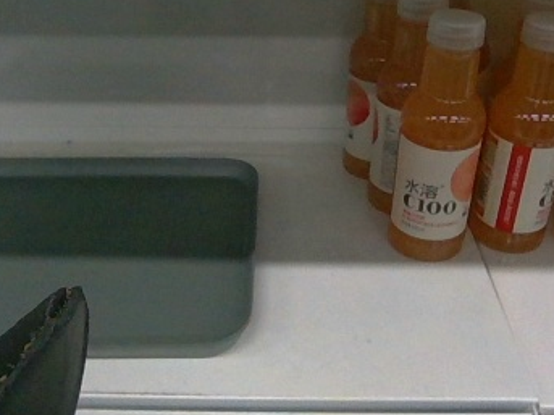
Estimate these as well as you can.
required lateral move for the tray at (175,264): left
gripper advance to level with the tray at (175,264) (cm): 32.4
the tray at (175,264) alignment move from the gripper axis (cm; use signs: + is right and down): -10.1, 25.7
